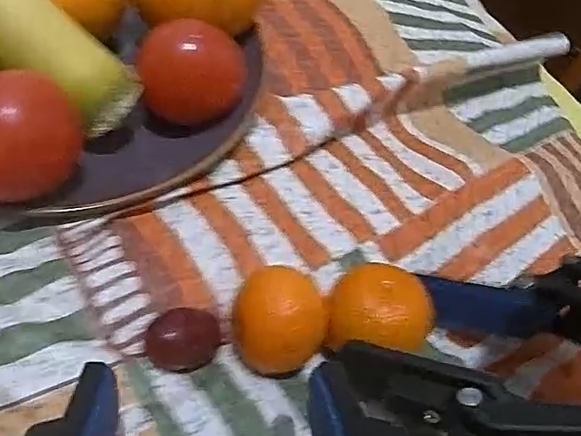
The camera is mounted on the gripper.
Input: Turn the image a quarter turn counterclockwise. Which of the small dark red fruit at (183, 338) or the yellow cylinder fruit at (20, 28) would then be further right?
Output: the small dark red fruit
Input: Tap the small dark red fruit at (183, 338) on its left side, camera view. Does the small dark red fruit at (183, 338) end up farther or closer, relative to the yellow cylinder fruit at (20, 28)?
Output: farther
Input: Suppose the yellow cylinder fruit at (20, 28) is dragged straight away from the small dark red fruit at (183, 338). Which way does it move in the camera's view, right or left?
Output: left
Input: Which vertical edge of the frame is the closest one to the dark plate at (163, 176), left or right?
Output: left
